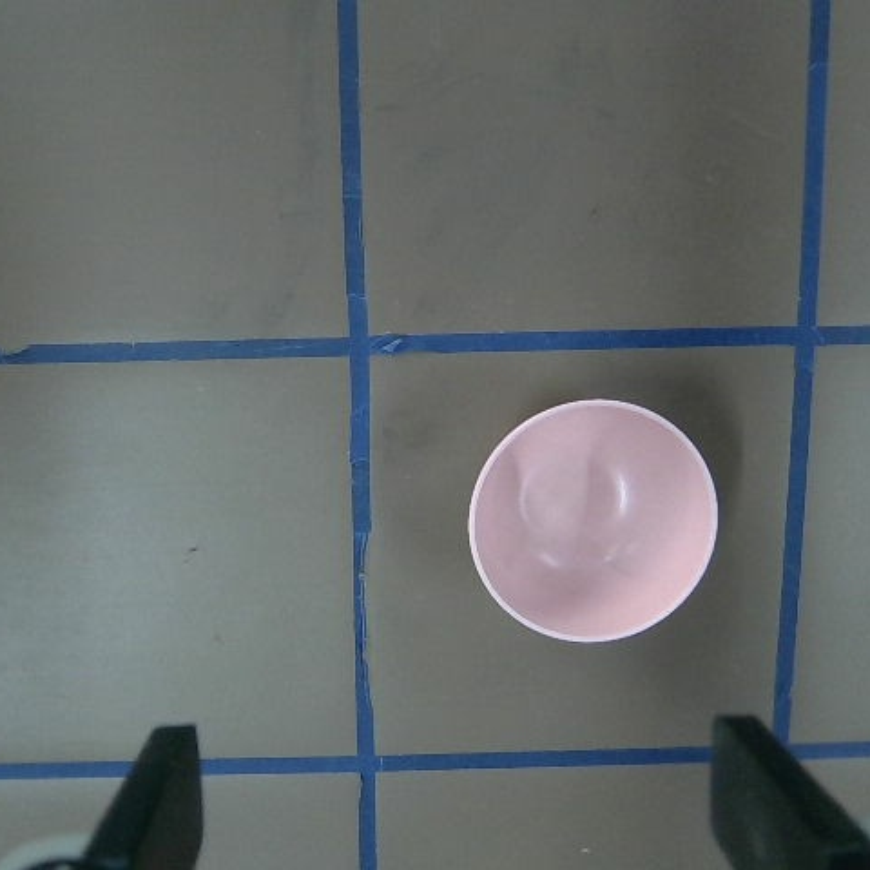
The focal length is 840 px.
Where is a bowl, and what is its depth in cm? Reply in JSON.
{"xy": [595, 502], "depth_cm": 44.7}
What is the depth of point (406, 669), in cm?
46.3
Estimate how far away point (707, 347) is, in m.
0.437
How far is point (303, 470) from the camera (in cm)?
44.5
